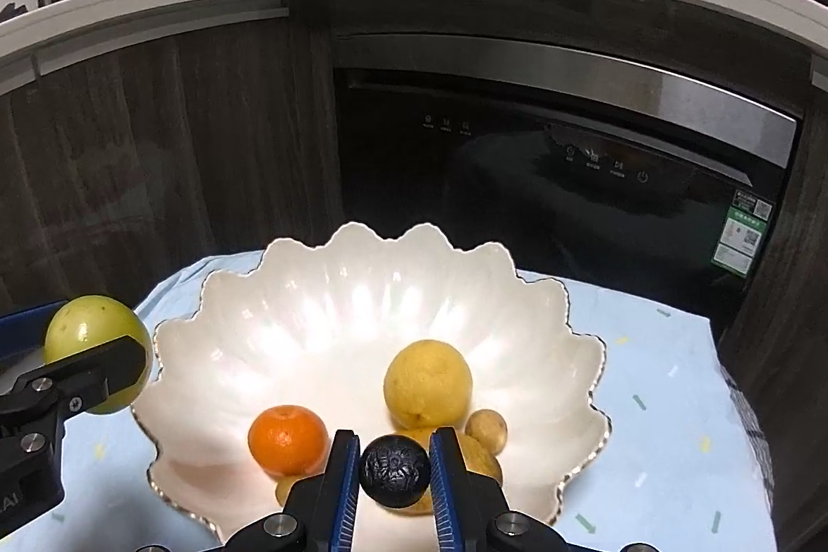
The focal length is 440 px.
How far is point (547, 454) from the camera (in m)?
0.23
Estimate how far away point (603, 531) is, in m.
0.21
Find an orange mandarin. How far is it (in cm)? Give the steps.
Pixel: (288, 438)
Edge pixels: (288, 405), (288, 476)
Span in the image = 476 - 405 = 71 px
Real span ≈ 4.0 cm
Depth = focal length * real span / span in the image = 440 * 4.0 / 71 = 24.8 cm
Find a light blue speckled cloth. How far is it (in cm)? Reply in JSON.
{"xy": [669, 442], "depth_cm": 25.2}
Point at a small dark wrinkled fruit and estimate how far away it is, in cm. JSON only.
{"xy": [396, 471], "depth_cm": 11.1}
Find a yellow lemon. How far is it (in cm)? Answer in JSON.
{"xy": [427, 383], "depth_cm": 24.3}
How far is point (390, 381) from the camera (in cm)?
25.4
